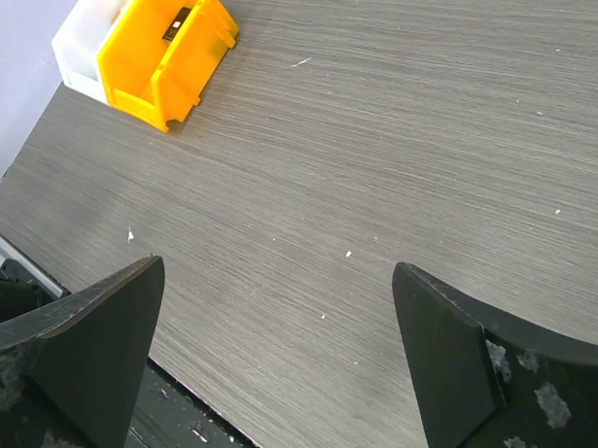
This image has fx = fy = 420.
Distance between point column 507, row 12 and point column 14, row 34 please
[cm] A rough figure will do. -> About 70 cm
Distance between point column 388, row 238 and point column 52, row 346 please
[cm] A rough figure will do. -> About 33 cm
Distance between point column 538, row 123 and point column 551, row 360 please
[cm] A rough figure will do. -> About 36 cm
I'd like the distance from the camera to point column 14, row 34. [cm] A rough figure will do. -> About 64 cm
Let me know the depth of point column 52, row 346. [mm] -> About 79 mm
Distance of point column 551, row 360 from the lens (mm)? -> About 65 mm
